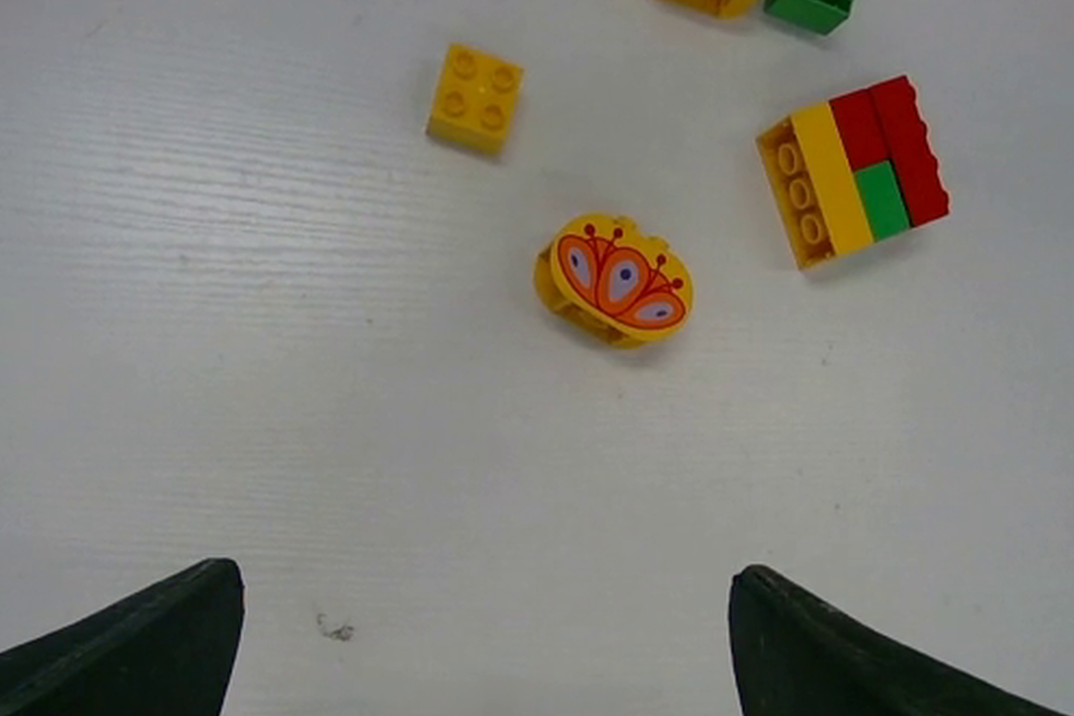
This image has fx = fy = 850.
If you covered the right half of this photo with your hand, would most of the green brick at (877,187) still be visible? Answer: no
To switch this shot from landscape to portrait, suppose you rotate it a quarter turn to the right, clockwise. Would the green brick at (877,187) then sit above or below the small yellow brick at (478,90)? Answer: below
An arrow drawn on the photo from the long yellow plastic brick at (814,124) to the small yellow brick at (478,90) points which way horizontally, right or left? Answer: left
